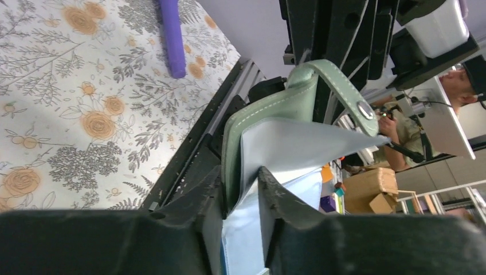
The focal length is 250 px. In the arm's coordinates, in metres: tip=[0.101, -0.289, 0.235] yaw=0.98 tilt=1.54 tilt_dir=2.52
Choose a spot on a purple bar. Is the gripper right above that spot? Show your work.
Purple bar: pixel (177, 71)
Spot straight below the gripper: (240, 171)
Offset right in the picture ~ 0.034 m, after correcting for the viewing angle (in raw pixels, the point is left of the landing spot)
Offset up in the picture ~ 0.309 m
Picture right, in the arm's axes = (cos(yaw), sin(yaw)) = (cos(0.98), sin(0.98)) = (0.557, 0.830)
Picture up, in the arm's axes = (-sin(yaw), cos(yaw)) = (-0.830, 0.557)
Move = offset right * picture right + offset up * picture up = 0.034 * (0.557, 0.830) + 0.309 * (-0.830, 0.557) = (-0.238, 0.200) m
Goal = tip + move = (0.101, -0.289) + (-0.238, 0.200) = (-0.137, -0.089) m
Distance to move = sqrt((-0.238)**2 + 0.200**2) = 0.311 m
Lined up (within 0.02 m)? 0.311 >= 0.02, so no
